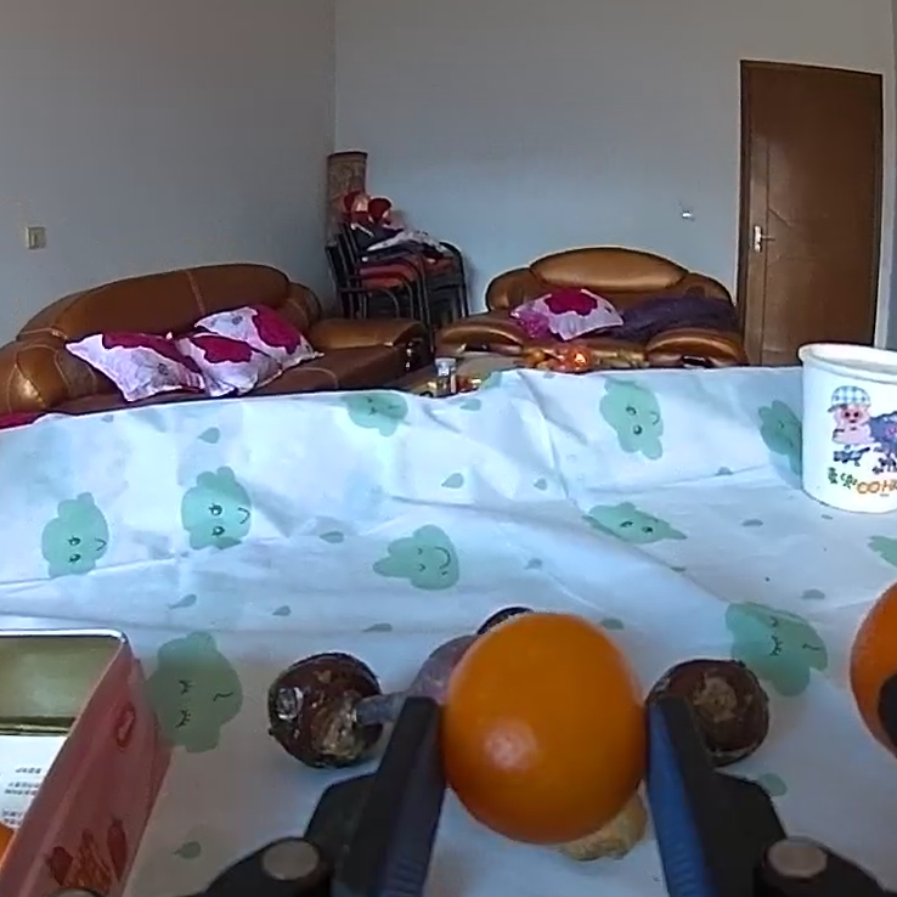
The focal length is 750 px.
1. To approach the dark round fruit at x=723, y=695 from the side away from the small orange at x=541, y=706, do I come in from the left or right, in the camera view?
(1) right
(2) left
1
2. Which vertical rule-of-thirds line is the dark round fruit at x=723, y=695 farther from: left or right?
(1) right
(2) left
2
